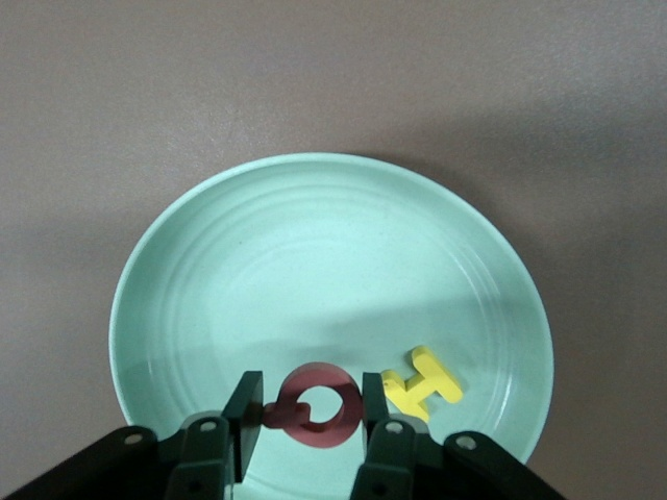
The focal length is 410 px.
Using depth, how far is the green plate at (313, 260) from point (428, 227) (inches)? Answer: approximately 2.2in
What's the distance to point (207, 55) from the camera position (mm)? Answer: approximately 177mm
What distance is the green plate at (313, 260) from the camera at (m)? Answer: approximately 0.191m
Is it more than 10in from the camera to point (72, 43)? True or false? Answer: false
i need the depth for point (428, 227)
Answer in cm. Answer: approximately 17.6cm
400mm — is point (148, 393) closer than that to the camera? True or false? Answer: true
